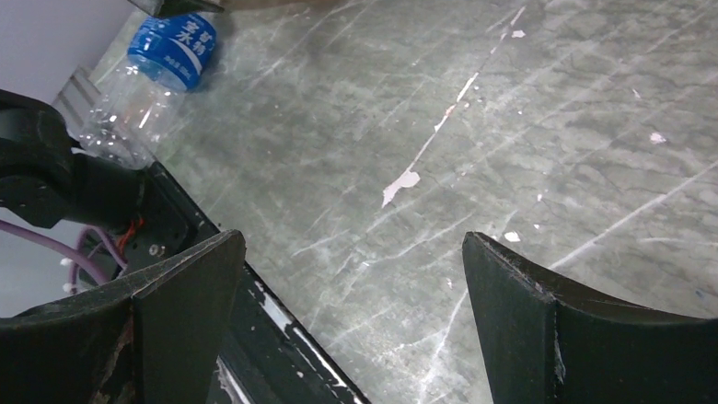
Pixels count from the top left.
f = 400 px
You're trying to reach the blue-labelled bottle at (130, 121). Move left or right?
left

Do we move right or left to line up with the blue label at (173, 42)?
left

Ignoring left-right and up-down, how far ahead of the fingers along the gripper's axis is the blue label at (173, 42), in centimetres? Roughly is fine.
28

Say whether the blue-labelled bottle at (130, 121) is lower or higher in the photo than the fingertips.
higher

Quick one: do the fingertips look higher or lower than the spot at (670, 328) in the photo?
higher

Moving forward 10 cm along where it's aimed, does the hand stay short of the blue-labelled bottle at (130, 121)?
yes

